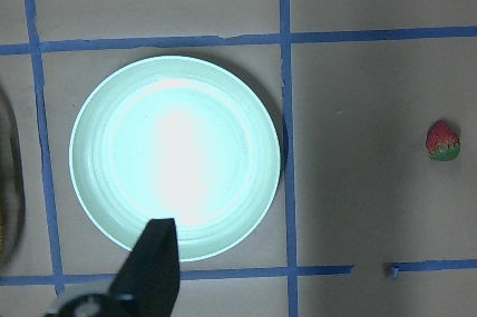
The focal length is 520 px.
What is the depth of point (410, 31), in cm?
49.5
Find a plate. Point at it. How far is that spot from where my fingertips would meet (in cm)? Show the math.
Where the fingertips would meet: pixel (333, 234), depth ~ 15.9 cm
Plate: pixel (173, 138), depth ~ 50.0 cm
Ahead = object depth - fingertip depth = 50.0 - 15.9 = 34.1 cm
Right of the fingertips ~ -12.9 cm
Down from the fingertips ~ -0.9 cm
Distance = sqrt(ahead**2 + right**2 + down**2) = sqrt(34.1**2 + (-12.9)**2 + (-0.9)**2) = 36.5 cm
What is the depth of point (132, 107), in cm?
49.4
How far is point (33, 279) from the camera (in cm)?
52.7
